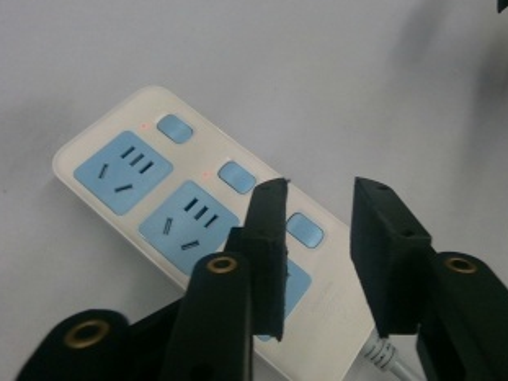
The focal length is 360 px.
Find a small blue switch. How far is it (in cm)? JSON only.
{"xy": [173, 126], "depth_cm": 18.6}
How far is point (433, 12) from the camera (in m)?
0.293
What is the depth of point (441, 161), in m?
0.233
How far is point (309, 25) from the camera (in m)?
0.269
